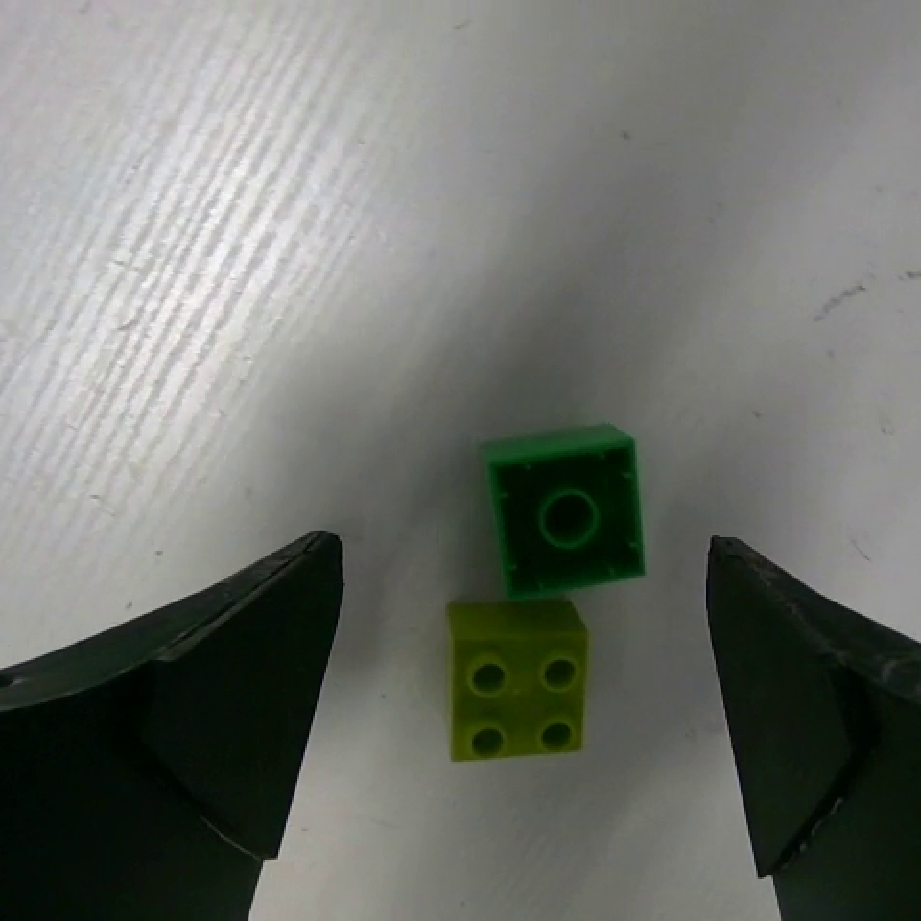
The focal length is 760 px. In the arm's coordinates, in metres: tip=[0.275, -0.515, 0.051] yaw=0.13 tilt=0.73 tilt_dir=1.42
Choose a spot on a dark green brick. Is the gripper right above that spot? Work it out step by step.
Dark green brick: pixel (563, 511)
Going straight down, the gripper lands at: (510, 536)
Offset right in the image ≈ 0.013 m
Offset up in the image ≈ 0.004 m
Image right, in the arm's axes = (cos(yaw), sin(yaw)) = (cos(0.13), sin(0.13)) = (0.992, 0.130)
Image up, in the arm's axes = (-sin(yaw), cos(yaw)) = (-0.130, 0.992)
Move = offset right × image right + offset up × image up = 0.013 × (0.992, 0.130) + 0.004 × (-0.130, 0.992) = (0.012, 0.006) m
New position = tip + move = (0.275, -0.515) + (0.012, 0.006) = (0.287, -0.509) m
Distance to move = √(0.012² + 0.006²) = 0.013 m
Lined up (within 0.02 m)? 0.013 < 0.02, so yes
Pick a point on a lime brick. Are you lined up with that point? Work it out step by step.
Lime brick: pixel (517, 676)
Going straight down, the gripper lands at: (510, 536)
Offset right in the image ≈ 0.002 m
Offset up in the image ≈ -0.033 m
Image right, in the arm's axes = (cos(yaw), sin(yaw)) = (cos(0.13), sin(0.13)) = (0.992, 0.130)
Image up, in the arm's axes = (-sin(yaw), cos(yaw)) = (-0.130, 0.992)
Move = offset right × image right + offset up × image up = 0.002 × (0.992, 0.130) + (-0.033) × (-0.130, 0.992) = (0.006, -0.032) m
New position = tip + move = (0.275, -0.515) + (0.006, -0.032) = (0.281, -0.547) m
Distance to move = √(0.006² + (-0.032)²) = 0.033 m
Lined up (within 0.02 m)? 0.033 ≥ 0.02, so no
